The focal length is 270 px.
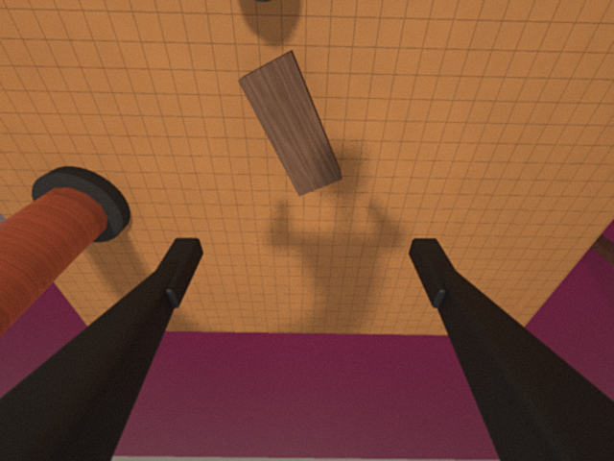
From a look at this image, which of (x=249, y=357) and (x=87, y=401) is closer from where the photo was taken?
(x=87, y=401)

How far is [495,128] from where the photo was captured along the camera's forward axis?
10.41 inches

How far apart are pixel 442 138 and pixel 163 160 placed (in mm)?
284

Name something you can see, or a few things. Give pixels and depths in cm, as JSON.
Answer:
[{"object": "block", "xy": [292, 123], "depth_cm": 23.9}]

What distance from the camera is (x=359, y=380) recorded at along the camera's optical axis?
92.37 inches

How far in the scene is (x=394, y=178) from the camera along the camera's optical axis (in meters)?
0.296

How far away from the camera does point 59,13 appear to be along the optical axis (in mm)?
214

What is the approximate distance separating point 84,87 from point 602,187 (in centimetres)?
53.3

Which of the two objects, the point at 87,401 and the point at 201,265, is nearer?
the point at 87,401

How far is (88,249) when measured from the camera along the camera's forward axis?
35.8cm

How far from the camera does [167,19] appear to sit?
216 mm

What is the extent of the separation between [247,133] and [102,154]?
0.504 feet

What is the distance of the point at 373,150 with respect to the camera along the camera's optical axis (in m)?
0.278

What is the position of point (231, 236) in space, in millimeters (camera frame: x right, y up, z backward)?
(-95, -8, -345)

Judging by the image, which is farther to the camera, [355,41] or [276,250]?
[276,250]

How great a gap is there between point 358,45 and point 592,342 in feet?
9.358

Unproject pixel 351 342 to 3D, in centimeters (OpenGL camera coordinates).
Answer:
(32.5, -81.4, -199.8)

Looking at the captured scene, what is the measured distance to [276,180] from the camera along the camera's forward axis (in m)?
0.298
